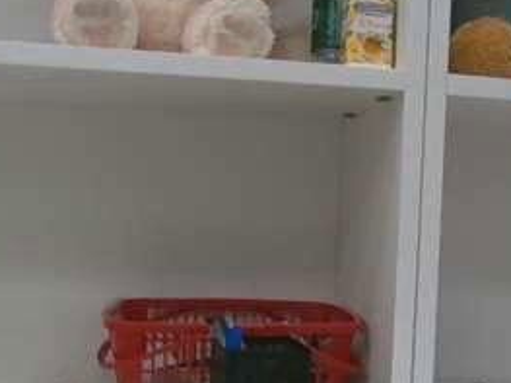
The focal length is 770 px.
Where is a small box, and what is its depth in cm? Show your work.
Position in the image: (368, 0)
Opposite edges: (345, 24), (395, 26)
Apparent span = sqrt((395 - 345)**2 + (26 - 24)**2) = 50 px
Actual span ~ 4.5 cm
Depth = focal length * actual span / apparent span = 770 * 4.5 / 50 = 69.3 cm
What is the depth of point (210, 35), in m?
0.647
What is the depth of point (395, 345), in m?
0.666
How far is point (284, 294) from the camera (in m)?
0.888
